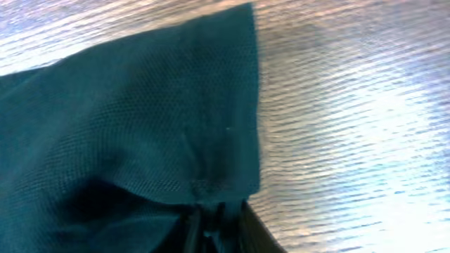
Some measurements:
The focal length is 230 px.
Move the jaws to point at the cloth at (130, 160): how far each way?
A. left 3.9 centimetres, up 1.8 centimetres
B. right 3.9 centimetres, up 1.8 centimetres
Answer: A. left 3.9 centimetres, up 1.8 centimetres
How much farther forward along the gripper's pointing direction is the cloth at (130, 160) than the fingertips? [cm]
Answer: 0.9 centimetres
